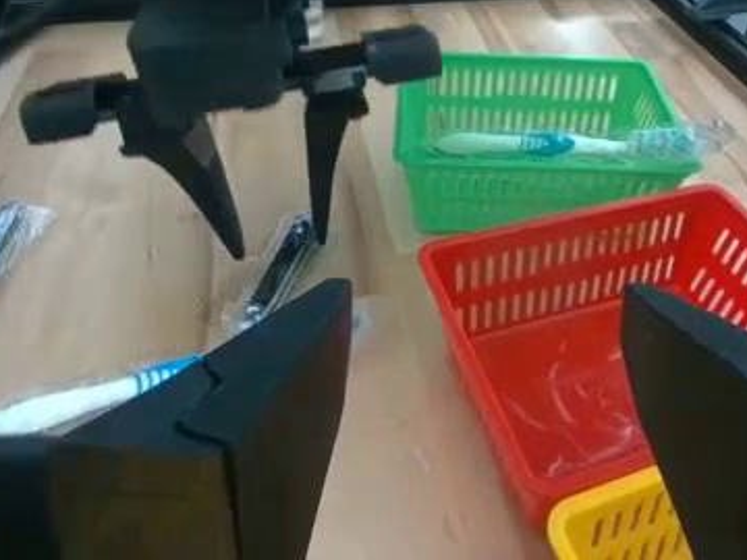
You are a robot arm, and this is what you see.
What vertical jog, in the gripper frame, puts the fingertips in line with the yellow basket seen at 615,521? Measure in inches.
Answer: 4.3 inches down
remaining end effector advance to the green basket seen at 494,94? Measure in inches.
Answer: approximately 12.8 inches
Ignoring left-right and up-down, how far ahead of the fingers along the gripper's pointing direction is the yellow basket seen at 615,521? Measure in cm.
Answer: approximately 5.9 centimeters
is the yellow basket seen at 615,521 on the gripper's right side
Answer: yes
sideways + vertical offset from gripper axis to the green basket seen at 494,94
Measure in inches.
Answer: 1.0 inches right, 1.5 inches down
